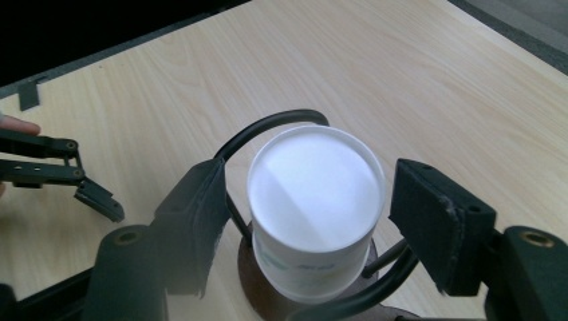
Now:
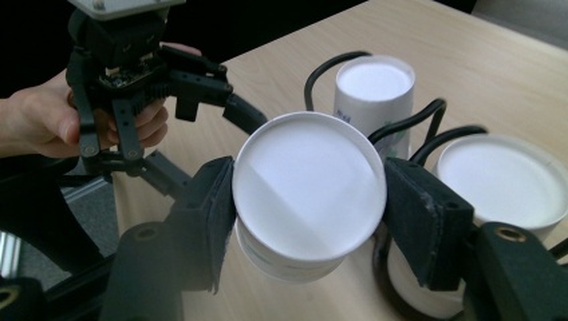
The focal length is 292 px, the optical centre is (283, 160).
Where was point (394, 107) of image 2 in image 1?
[344, 258]
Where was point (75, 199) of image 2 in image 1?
out of view
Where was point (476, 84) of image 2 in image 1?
[455, 110]
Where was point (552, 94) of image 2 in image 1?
[541, 132]
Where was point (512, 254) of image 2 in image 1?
on the gripper
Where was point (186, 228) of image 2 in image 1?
on the gripper
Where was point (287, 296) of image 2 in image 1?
out of view
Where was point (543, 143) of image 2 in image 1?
[526, 205]
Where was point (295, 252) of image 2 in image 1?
moved
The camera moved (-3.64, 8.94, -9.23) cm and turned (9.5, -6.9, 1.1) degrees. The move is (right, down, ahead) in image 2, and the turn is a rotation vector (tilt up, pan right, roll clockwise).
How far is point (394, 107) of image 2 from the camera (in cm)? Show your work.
In image 1: (344, 258)
Lens distortion: small
With the camera's turn undone = (344, 258) rotated by (-9.5, 6.9, -1.1) degrees = (391, 319)
Shift in y = 319 - 107 = 212 px
Pixels from centre = 319 - 160 = 159 px
Depth = (focal length * move down - pixels from centre * move ahead) / shift = (292 * 8.94 - 159 * (-9.23)) / 212 = (2610.48 - (-1467.57)) / 212 = 4078.05 / 212 = 19.2 cm
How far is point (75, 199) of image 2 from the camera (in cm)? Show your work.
In image 1: out of view, so can't triangulate
Depth: about 125.4 cm
